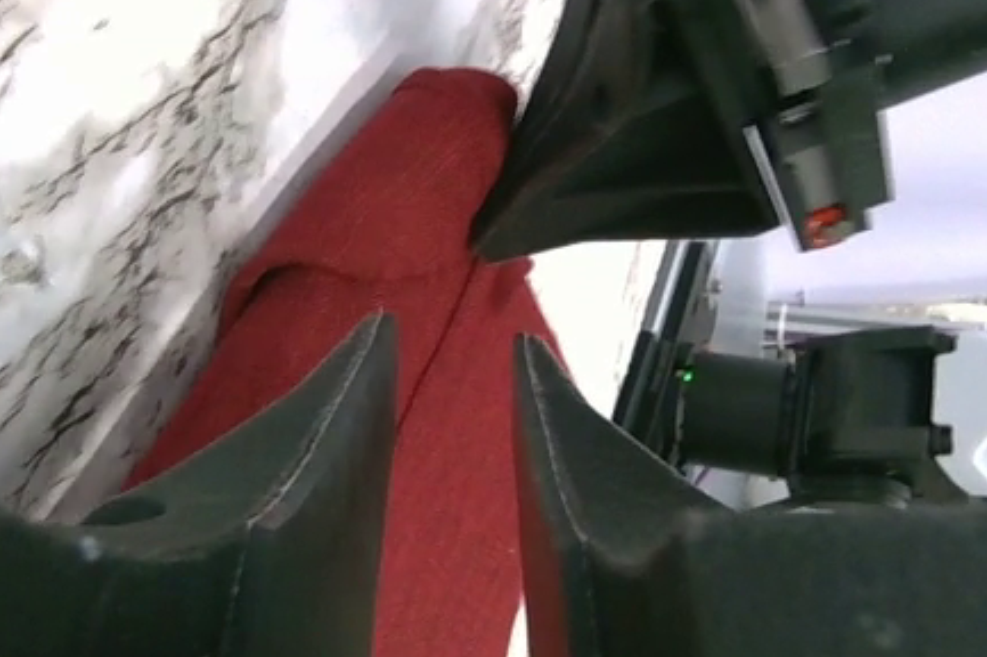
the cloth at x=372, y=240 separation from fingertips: 4.4 cm
